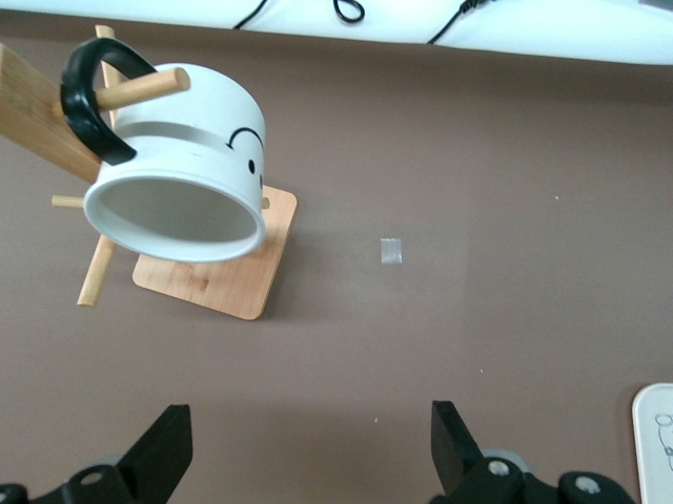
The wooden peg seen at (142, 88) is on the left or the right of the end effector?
left

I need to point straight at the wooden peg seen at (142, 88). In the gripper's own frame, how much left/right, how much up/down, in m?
left: 0.073, up: 0.132

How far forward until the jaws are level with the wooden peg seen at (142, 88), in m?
0.018

